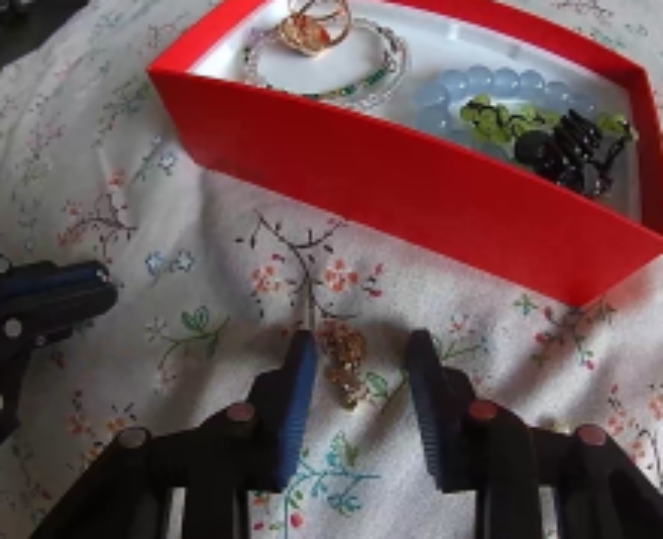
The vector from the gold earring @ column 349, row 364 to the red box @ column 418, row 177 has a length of 2.6in.
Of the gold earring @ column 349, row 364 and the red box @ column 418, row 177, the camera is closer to the red box.
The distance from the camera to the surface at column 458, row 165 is 3.5in.
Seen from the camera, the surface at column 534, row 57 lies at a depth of 4.7in.
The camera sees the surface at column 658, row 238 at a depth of 2.8in.
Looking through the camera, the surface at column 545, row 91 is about 4.3in away.
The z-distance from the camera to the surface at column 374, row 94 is 4.7in.
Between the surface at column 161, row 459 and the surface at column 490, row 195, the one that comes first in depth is the surface at column 161, row 459.
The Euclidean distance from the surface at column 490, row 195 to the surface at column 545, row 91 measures 2.4in.
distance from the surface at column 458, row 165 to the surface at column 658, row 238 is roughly 2.4in
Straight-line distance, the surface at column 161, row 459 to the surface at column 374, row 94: 5.0in.
